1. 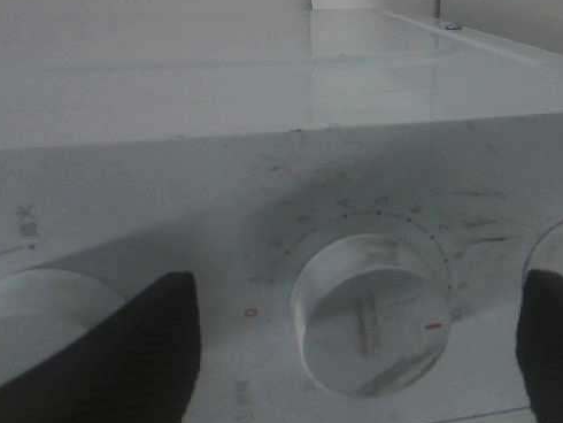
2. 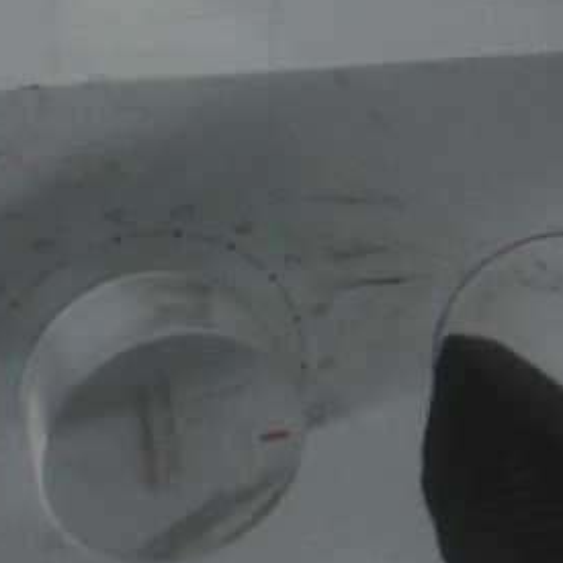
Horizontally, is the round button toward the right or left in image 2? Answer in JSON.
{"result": "left"}
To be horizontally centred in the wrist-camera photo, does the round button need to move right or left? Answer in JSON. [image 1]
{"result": "left"}
